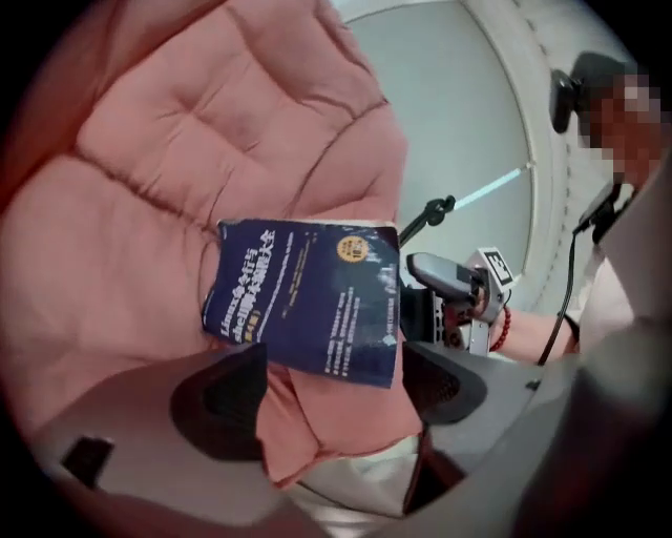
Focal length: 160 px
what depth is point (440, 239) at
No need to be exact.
1.4m from the camera.
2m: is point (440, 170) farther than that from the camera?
No
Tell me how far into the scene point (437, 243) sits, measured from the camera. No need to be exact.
The depth is 1.4m.
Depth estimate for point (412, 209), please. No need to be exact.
Somewhere near 1.2m.
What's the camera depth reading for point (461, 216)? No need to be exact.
It's 1.2m away.
